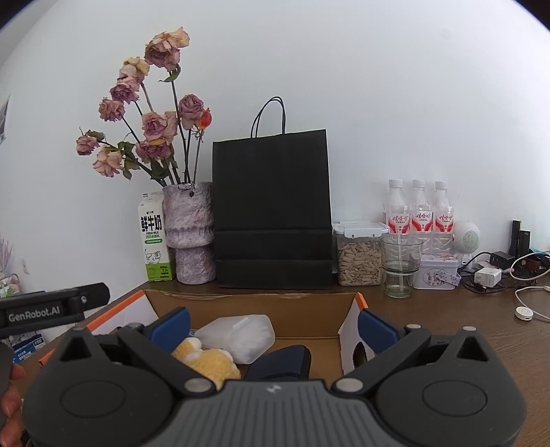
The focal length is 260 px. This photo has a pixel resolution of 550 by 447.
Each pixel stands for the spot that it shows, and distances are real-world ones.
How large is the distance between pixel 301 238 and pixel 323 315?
0.214 m

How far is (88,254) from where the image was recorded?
0.805m

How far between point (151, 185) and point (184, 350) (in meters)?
0.601

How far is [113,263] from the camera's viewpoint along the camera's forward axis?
30.71 inches

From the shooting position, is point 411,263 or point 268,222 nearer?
point 411,263

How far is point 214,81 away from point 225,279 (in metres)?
0.527

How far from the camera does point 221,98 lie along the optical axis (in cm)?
62.8

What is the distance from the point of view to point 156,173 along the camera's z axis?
0.560 meters

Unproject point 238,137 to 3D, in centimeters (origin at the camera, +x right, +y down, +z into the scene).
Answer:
(-9.1, -22.2, 63.2)

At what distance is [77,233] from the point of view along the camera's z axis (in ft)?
2.639

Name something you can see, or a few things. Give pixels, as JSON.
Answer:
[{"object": "brown wooden desk", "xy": [448, 331]}]

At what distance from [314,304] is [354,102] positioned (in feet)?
1.632

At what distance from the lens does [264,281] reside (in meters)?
0.549

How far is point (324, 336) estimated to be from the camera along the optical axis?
1.097ft

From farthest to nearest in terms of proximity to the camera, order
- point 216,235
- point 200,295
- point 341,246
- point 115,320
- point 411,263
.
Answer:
point 216,235, point 341,246, point 411,263, point 200,295, point 115,320

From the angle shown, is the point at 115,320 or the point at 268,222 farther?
the point at 268,222

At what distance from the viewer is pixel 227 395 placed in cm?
4.8

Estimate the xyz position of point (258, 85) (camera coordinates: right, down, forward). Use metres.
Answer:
(-0.043, -0.364, 0.606)
